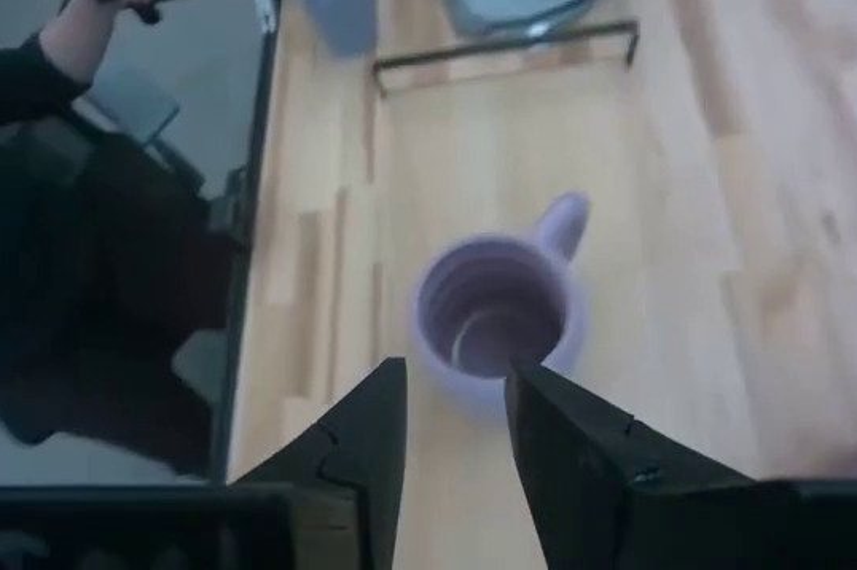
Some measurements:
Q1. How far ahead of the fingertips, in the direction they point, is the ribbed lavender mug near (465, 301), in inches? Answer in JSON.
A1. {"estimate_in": 6.7}

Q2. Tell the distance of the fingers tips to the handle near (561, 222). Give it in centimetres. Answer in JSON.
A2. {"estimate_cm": 17.2}

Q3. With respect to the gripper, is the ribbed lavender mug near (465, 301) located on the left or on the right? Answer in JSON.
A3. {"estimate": "right"}

